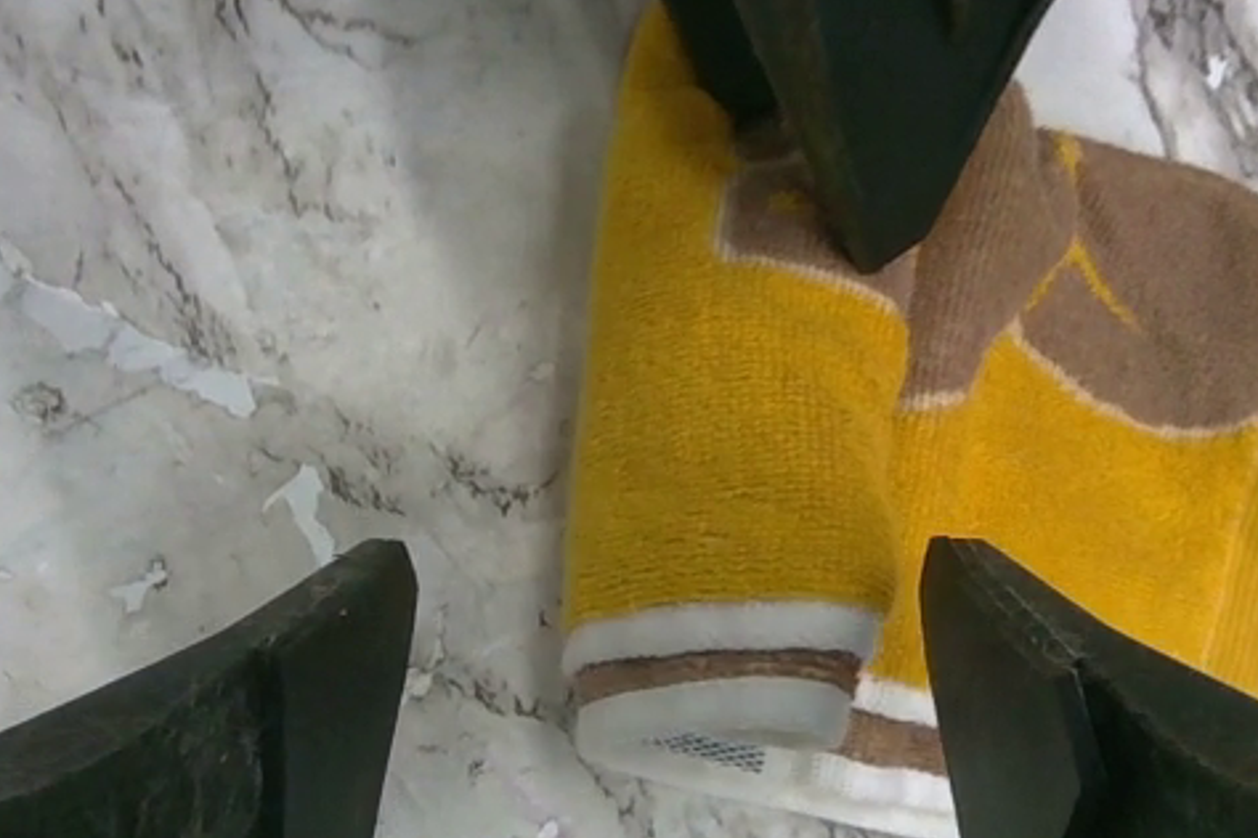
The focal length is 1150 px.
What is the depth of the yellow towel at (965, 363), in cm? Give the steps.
Actual size ≈ 13.7 cm
Opposite edges: (862, 823), (1024, 101)
Size in pixels = √((1024 − 862)² + (823 − 101)²) = 740 px
Distance from the camera = focal length × actual size ÷ size in pixels = 1150 × 13.7 ÷ 740 = 21.3 cm
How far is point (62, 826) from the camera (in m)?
0.068
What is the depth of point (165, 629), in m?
0.169
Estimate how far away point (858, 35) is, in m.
0.139
